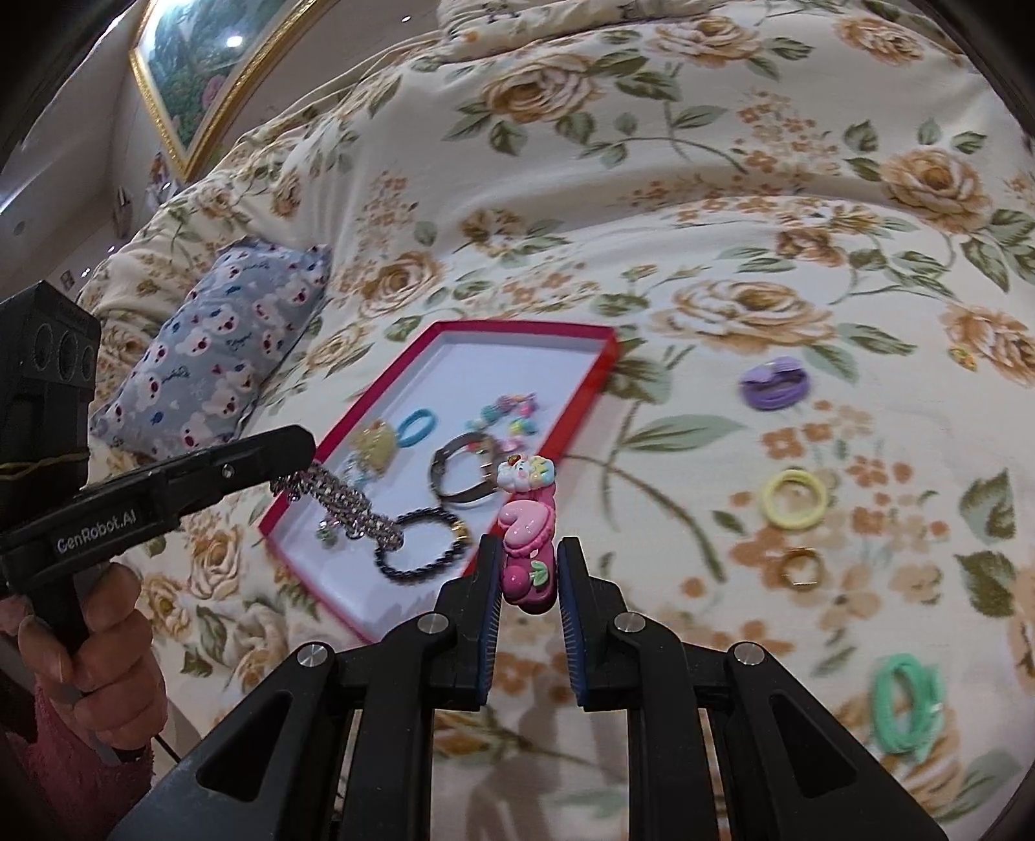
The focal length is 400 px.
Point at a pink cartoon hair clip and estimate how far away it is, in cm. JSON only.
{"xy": [530, 515], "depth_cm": 12.5}
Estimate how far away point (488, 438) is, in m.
0.284
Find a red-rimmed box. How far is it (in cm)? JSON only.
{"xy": [458, 366], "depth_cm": 39.4}
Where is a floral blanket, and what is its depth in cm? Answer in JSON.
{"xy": [738, 185], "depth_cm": 38.5}
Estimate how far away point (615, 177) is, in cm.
44.1
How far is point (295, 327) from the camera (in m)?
0.702
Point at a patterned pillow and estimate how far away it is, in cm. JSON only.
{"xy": [185, 398], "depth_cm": 49.9}
